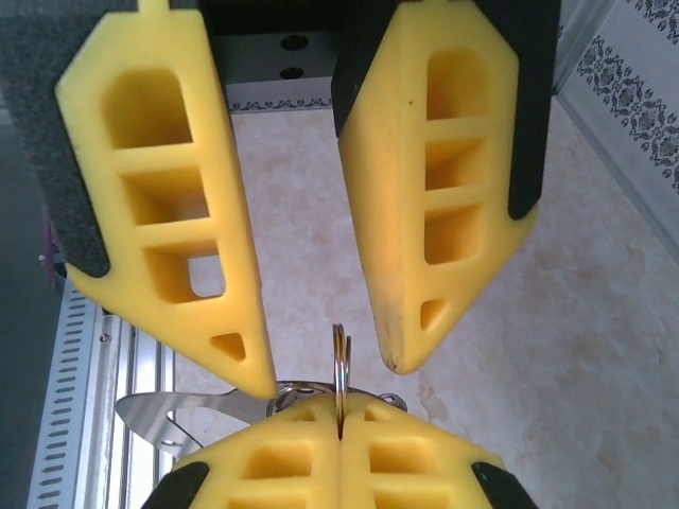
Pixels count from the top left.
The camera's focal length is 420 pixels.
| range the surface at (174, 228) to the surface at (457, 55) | 2.0 inches |
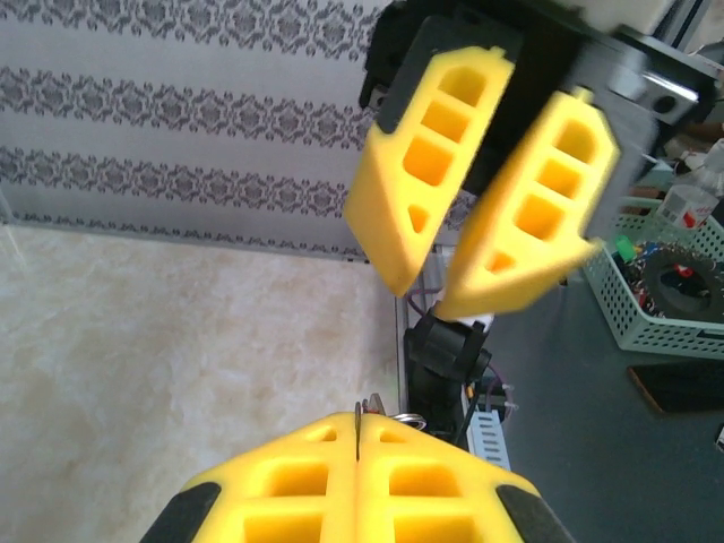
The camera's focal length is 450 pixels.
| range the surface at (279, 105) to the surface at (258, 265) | 10.0 inches |
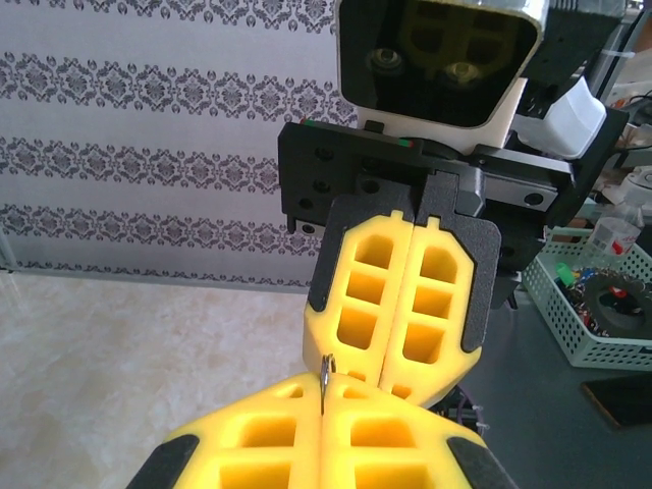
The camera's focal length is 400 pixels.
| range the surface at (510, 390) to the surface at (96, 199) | 31.1 inches |
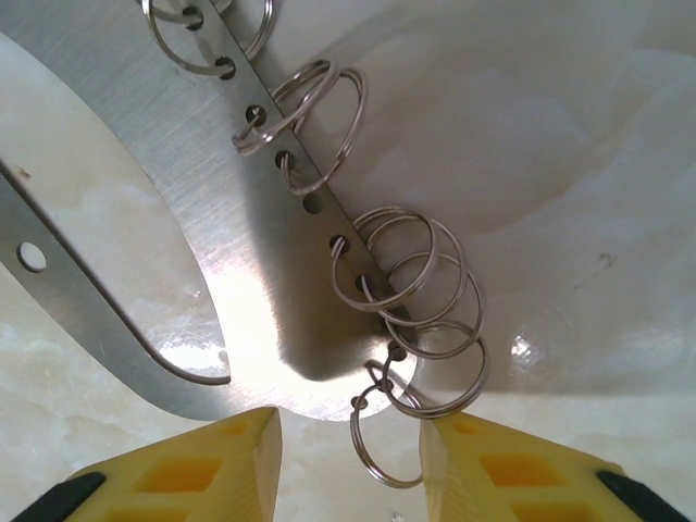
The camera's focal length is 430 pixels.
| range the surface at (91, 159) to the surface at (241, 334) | 2.1 inches |
